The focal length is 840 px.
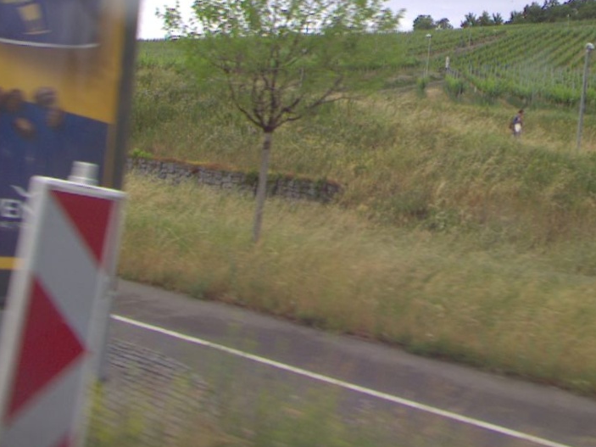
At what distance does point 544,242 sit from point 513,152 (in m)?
6.01

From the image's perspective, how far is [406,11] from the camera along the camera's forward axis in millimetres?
12997

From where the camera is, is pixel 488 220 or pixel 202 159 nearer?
pixel 488 220

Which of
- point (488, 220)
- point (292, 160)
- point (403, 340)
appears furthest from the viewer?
point (292, 160)

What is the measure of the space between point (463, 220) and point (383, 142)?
233 inches

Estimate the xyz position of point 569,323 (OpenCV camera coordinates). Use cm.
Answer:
(311, 110, 936)

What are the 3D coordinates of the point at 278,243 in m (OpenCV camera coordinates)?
(-0.29, 0.31, 13.87)

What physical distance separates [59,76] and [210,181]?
72.5 feet

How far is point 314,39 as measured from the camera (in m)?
12.9

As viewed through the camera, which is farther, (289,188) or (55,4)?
(289,188)

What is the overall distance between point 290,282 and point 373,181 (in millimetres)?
13398

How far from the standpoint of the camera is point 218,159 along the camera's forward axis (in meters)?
28.6

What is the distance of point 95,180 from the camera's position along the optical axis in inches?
184

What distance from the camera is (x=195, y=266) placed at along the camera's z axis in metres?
11.8

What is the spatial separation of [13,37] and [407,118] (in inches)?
1076

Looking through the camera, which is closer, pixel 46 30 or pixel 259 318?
pixel 46 30

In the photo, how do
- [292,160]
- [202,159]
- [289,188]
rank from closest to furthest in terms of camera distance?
[289,188] → [292,160] → [202,159]

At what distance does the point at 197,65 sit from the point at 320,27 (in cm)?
275

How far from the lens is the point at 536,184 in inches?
924

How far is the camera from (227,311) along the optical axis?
10462mm

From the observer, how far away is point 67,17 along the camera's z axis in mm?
4383

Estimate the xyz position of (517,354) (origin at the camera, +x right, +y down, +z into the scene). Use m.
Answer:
(2.35, 1.34, 8.78)

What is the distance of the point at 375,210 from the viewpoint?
2238 cm
